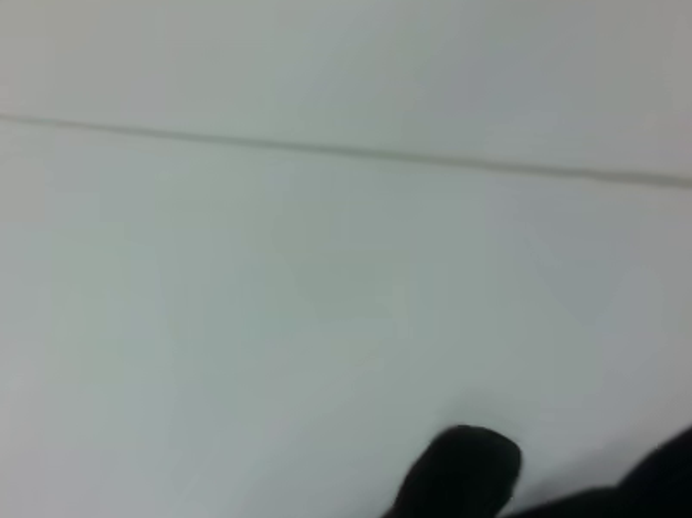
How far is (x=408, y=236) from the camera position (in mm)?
421

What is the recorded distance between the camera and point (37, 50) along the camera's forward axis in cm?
69.5

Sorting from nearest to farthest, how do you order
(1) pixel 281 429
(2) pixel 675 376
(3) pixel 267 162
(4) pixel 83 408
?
1. (2) pixel 675 376
2. (1) pixel 281 429
3. (4) pixel 83 408
4. (3) pixel 267 162

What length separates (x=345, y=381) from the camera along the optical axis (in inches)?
14.91

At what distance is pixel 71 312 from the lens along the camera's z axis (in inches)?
18.75

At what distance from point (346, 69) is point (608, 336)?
0.229 metres

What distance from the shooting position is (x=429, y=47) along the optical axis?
50.9 cm

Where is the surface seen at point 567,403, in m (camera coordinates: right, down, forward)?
(0.070, 0.046, 0.336)

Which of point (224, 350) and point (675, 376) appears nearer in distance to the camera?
point (675, 376)

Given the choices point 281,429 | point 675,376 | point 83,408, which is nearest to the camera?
point 675,376

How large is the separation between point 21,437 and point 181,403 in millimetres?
77

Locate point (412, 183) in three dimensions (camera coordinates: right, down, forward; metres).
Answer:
(0.028, -0.032, 0.444)

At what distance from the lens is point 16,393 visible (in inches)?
17.71

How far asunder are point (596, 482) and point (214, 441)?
0.142 metres

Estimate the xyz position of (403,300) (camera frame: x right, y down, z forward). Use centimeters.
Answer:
(2.2, 1.6, 39.7)

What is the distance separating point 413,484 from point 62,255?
0.258 metres

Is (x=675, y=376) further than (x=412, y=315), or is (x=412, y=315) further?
(x=412, y=315)

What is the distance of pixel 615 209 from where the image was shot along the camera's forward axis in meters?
0.388

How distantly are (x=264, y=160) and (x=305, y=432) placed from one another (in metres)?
0.172

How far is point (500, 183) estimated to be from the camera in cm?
42.3

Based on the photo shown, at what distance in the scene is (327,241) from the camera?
43.8cm

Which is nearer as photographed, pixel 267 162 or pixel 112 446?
pixel 112 446

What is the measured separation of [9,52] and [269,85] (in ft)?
0.845
